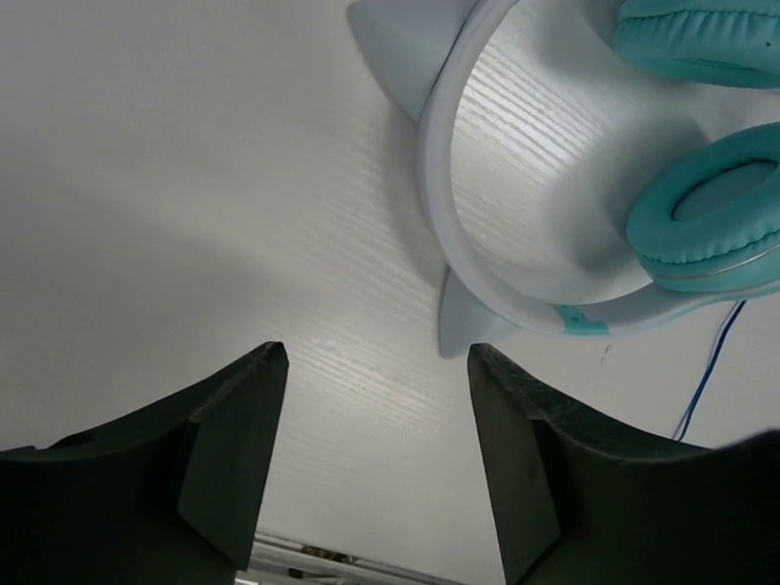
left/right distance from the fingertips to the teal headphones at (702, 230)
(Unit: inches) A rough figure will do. right by 5 in
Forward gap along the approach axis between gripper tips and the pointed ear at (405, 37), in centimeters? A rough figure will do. 13 cm
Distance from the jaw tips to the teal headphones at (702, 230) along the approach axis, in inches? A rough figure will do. 3 in
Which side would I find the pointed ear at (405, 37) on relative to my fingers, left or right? right
